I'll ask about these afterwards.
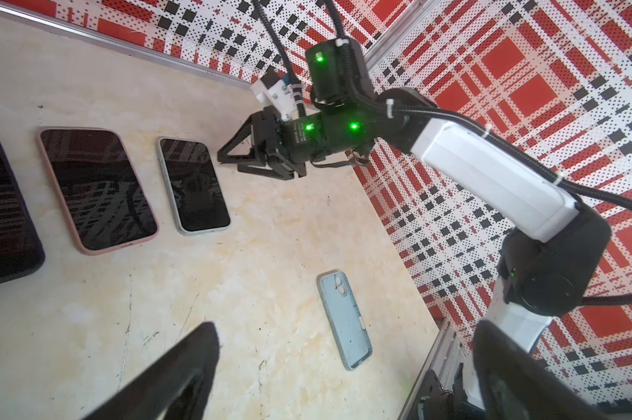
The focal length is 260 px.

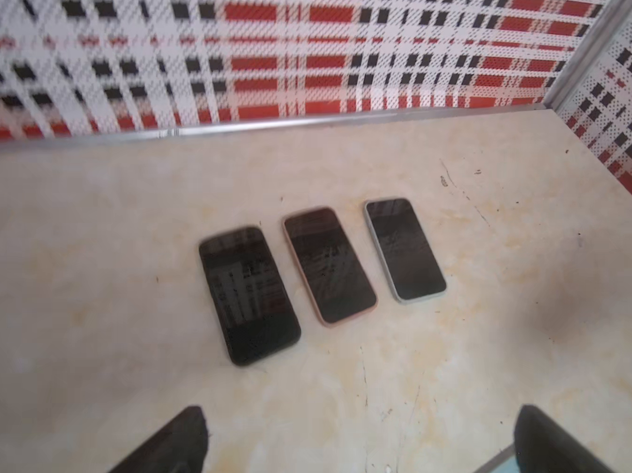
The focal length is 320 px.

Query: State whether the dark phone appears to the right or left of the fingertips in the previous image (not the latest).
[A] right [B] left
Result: B
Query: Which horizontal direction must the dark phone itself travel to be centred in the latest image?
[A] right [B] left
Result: B
